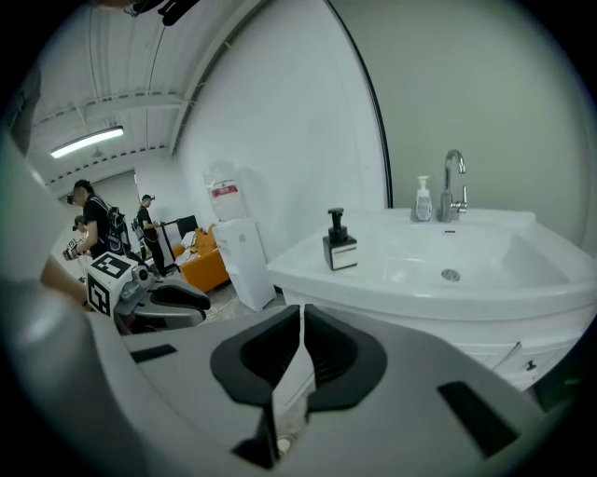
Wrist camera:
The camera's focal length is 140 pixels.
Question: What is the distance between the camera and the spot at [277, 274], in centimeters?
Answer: about 32.9 cm

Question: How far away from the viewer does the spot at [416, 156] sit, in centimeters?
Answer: about 52.7 cm

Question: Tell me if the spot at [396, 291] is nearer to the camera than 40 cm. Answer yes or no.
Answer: yes

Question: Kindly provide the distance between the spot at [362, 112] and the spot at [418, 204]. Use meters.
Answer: about 0.472 m

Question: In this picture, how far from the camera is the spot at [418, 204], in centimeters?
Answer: about 42.9 cm

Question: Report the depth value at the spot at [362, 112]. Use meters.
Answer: about 0.479 m

